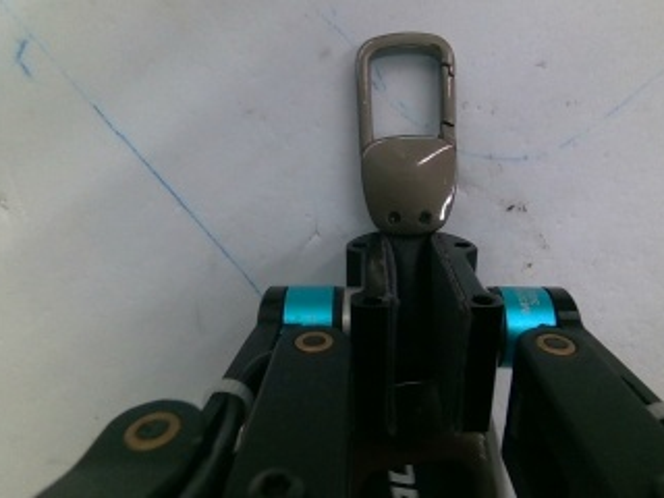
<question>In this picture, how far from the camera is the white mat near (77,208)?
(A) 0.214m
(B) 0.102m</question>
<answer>(B) 0.102m</answer>
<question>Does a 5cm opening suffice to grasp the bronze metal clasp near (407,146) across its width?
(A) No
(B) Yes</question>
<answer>(B) Yes</answer>
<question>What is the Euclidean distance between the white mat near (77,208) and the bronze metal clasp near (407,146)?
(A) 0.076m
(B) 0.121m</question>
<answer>(A) 0.076m</answer>
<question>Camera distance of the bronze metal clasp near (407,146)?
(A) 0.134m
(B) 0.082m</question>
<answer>(B) 0.082m</answer>
